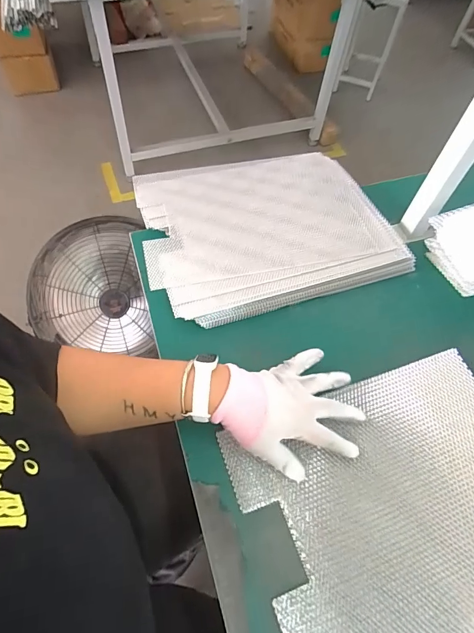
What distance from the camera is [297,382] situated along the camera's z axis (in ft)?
1.481

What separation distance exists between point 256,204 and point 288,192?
0.200ft

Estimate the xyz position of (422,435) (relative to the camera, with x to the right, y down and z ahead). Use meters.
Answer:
(0.217, 0.139, 0.471)

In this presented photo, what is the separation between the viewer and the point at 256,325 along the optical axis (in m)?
0.540

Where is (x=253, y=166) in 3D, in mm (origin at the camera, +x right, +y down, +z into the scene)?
(28, -263, 665)

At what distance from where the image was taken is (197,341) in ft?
1.710

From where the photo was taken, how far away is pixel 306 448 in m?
0.446

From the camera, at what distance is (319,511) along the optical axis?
0.421m

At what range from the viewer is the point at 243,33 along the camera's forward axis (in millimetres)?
2270

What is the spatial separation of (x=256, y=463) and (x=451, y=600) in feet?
0.698

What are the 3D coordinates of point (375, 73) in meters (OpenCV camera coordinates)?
(0.733, -1.285, 2.020)

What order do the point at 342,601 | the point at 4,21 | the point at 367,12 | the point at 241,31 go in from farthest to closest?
the point at 241,31
the point at 367,12
the point at 4,21
the point at 342,601

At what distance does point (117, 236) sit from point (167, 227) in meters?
0.521

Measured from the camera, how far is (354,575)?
39.0cm

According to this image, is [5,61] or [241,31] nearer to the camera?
[5,61]

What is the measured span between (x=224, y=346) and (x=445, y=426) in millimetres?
285

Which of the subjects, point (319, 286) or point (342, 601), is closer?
point (342, 601)

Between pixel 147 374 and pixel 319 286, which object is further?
pixel 319 286

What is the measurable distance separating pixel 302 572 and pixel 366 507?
3.67 inches

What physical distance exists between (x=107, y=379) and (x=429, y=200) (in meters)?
0.490

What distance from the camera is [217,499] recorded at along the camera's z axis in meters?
0.418

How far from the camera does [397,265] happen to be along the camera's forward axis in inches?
22.44

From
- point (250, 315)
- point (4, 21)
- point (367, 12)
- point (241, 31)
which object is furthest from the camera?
point (241, 31)
